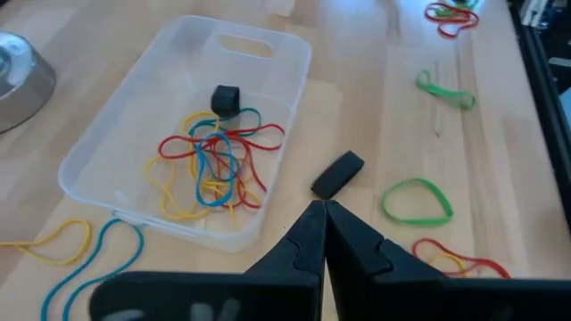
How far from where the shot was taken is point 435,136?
31.9 cm

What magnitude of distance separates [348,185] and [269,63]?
15.2 cm

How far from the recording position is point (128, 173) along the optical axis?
27.8cm

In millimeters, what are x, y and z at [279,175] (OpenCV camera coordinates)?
(-8, 11, 284)

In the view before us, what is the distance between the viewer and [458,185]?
0.289 metres

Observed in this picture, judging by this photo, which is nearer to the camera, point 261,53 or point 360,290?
point 360,290

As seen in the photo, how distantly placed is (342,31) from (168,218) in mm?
332

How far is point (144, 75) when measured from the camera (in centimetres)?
25.0

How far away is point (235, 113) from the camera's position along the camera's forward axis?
0.972ft

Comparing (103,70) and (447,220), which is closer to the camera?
(447,220)

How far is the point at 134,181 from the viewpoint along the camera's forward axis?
10.76 inches

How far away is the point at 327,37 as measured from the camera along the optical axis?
395 millimetres

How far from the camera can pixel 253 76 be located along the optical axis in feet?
1.077

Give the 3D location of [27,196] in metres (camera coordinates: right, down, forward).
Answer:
(-0.239, 0.030, 0.261)

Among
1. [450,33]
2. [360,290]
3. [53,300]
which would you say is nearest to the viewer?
[360,290]

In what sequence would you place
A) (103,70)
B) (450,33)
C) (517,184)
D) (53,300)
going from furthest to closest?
1. (450,33)
2. (103,70)
3. (517,184)
4. (53,300)

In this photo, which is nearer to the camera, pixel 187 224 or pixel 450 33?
pixel 187 224

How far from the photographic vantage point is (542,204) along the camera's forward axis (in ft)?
0.932

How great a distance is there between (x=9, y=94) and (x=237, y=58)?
226 mm

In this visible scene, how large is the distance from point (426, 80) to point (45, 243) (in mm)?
434

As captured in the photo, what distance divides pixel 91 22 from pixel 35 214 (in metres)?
0.274

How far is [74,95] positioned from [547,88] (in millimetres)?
571

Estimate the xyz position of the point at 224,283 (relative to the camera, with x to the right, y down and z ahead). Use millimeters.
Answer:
(-8, 14, 34)
